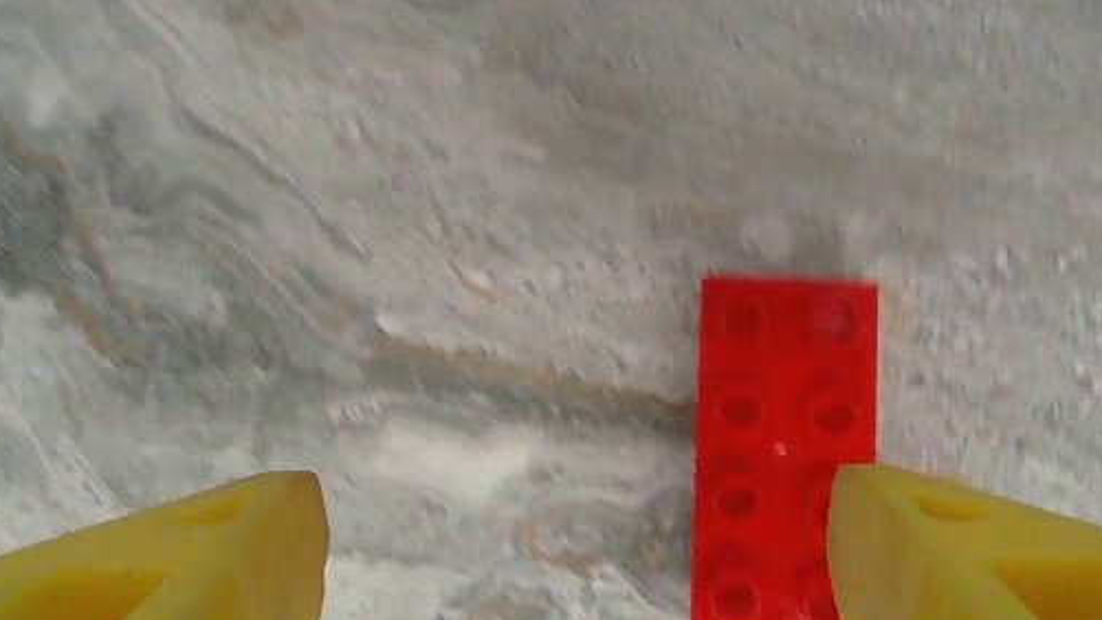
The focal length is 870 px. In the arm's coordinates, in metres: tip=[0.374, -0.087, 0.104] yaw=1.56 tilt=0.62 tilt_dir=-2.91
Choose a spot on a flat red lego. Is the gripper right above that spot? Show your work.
Flat red lego: at (786, 451)
Going straight down, the gripper lands at: (645, 426)
Gap right in the image ~ 0.026 m
Gap up in the image ~ -0.002 m
Image right, in the arm's axes = (cos(yaw), sin(yaw)) = (cos(1.56), sin(1.56)) = (0.011, 1.000)
Image up, in the arm's axes = (-sin(yaw), cos(yaw)) = (-1.000, 0.011)
Move = gap right * image right + gap up * image up = 0.026 * (0.011, 1.000) + (-0.002) * (-1.000, 0.011) = (0.002, 0.026) m
New position = tip + move = (0.374, -0.087) + (0.002, 0.026) = (0.376, -0.061) m
Length of the move = sqrt(0.002**2 + 0.026**2) = 0.026 m
Lined up (within 0.02 m)? 0.026 >= 0.02, so no
